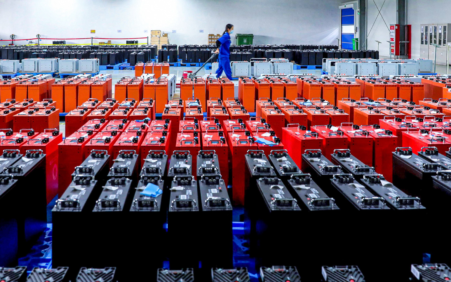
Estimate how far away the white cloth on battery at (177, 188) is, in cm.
324.0
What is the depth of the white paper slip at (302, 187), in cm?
325.2
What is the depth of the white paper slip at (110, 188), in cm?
321.9
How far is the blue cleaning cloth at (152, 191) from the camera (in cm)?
313.1
